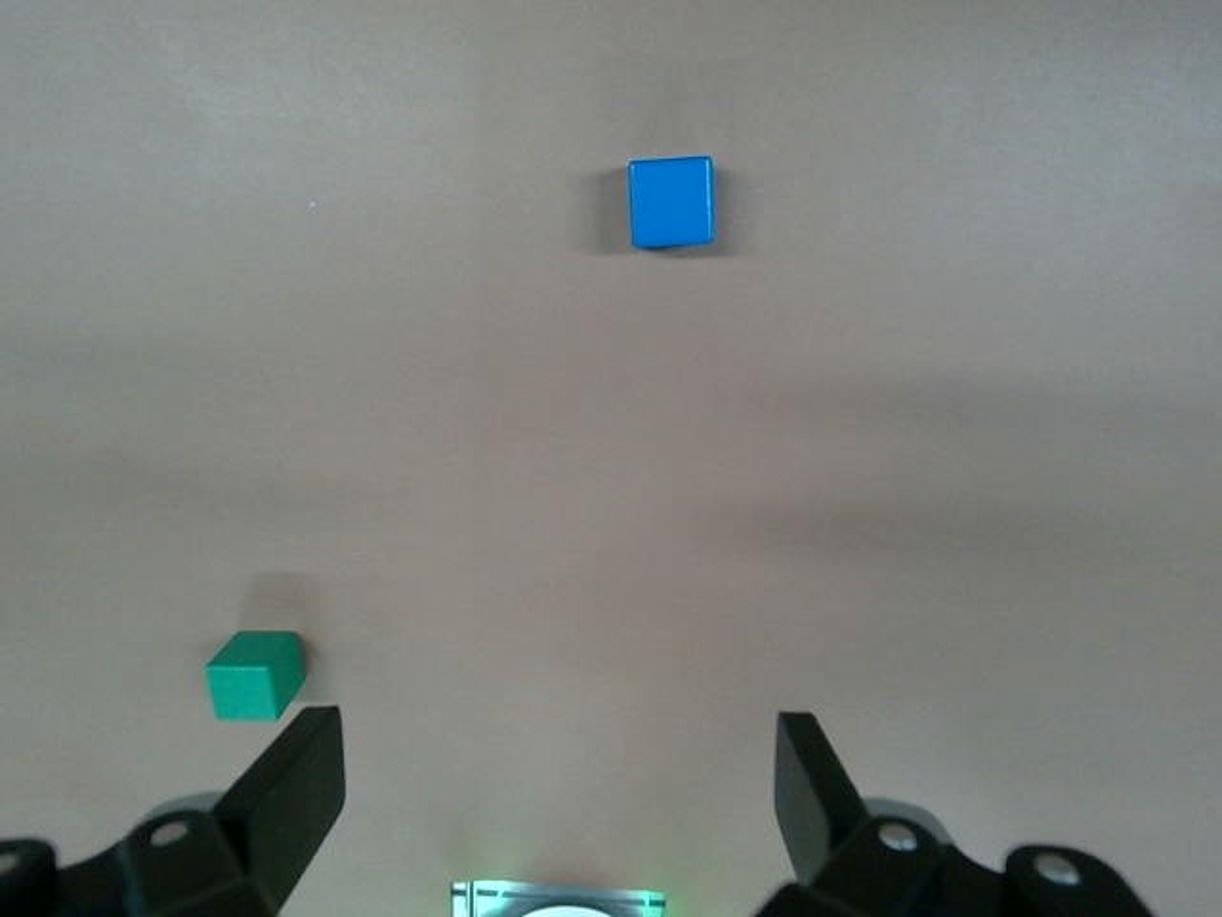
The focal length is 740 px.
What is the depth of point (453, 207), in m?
0.487
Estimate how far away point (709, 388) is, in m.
0.522
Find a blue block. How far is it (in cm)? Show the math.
Pixel: (669, 190)
Endpoints: (671, 159), (671, 245)
Apparent size = 245 − 159 = 86 px
Actual size ≈ 4.9 cm
Depth = focal length × actual size / apparent size = 740 × 4.9 / 86 = 42.2 cm
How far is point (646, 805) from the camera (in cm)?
64.0
